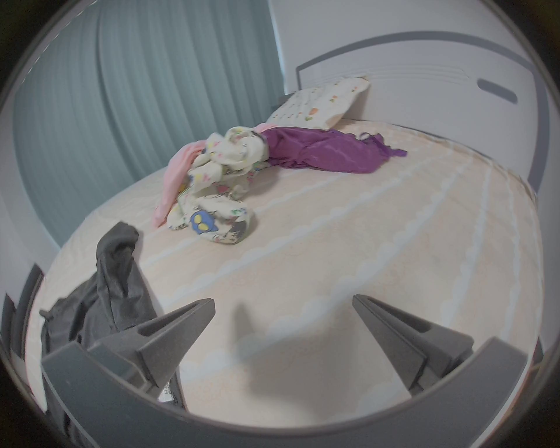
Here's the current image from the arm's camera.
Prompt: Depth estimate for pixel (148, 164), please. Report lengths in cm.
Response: 105.4cm

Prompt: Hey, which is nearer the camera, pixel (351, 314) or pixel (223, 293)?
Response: Pixel (351, 314)

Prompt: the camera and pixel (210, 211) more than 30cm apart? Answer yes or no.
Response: No

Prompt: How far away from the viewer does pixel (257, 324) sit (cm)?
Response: 10.3cm

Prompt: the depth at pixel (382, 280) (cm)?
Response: 10.7cm

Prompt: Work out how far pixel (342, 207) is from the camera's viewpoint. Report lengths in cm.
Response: 18.7cm

